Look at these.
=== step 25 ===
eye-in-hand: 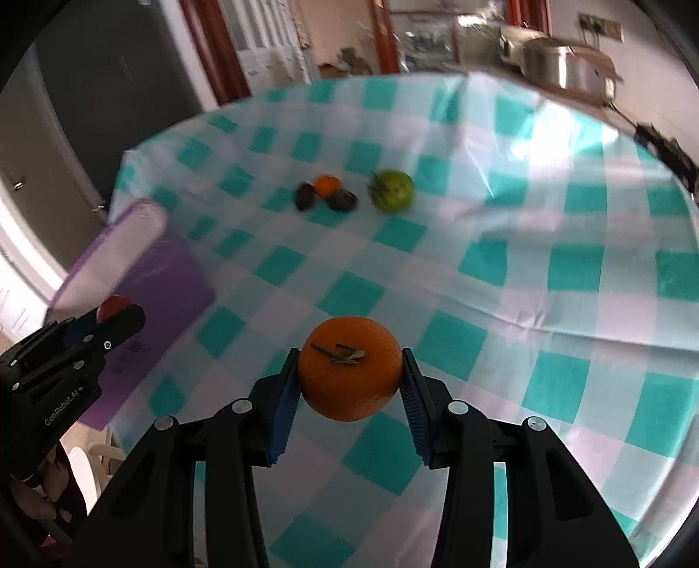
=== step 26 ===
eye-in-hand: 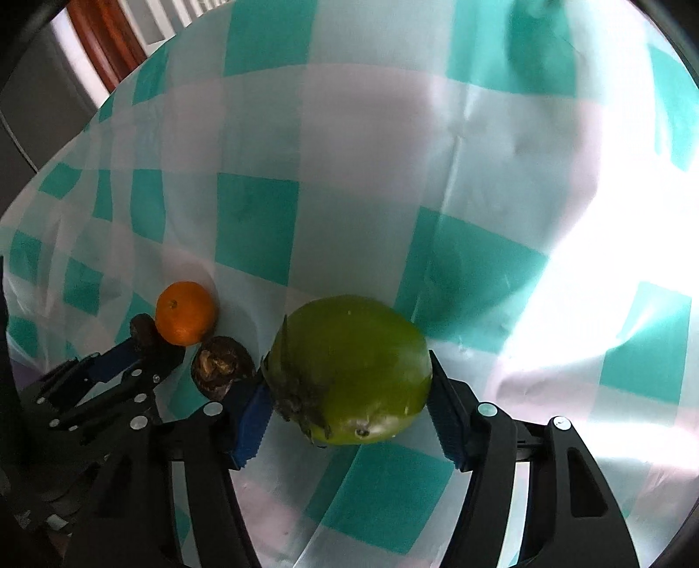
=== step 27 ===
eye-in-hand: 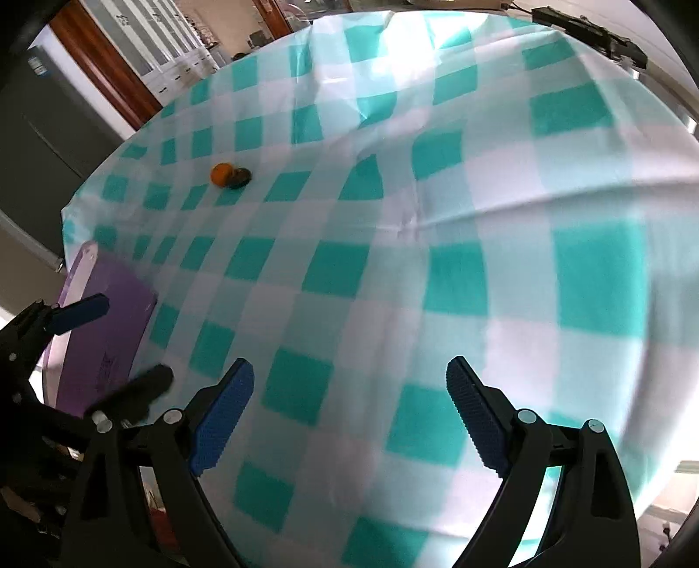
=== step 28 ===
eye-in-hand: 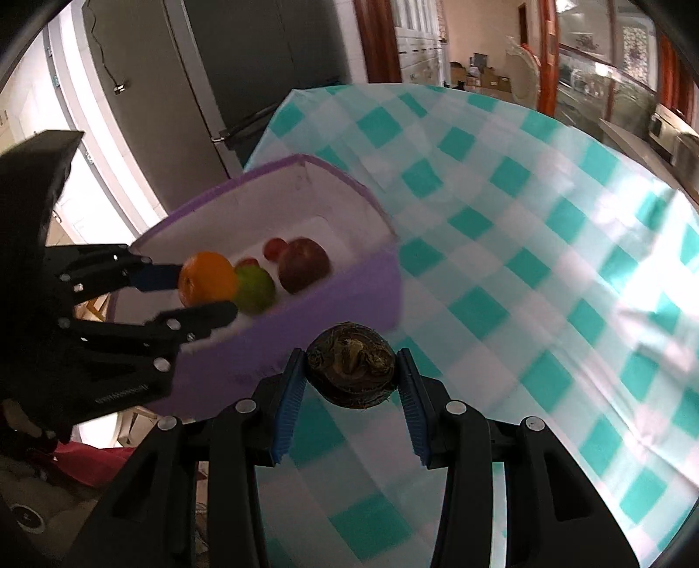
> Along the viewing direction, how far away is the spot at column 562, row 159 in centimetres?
27.0 centimetres.
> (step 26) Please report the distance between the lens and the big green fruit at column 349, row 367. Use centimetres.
7.5 centimetres.
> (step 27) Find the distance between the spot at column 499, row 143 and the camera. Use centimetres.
13.3 centimetres.
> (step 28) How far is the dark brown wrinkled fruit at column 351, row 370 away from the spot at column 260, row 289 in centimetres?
21.9 centimetres.
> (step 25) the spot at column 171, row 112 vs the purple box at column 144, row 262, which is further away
The spot at column 171, row 112.
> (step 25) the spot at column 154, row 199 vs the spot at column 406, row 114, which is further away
The spot at column 154, row 199.
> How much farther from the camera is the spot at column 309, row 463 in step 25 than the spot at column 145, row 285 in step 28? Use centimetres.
4.9 centimetres.
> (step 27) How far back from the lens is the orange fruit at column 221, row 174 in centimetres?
36.5 centimetres.
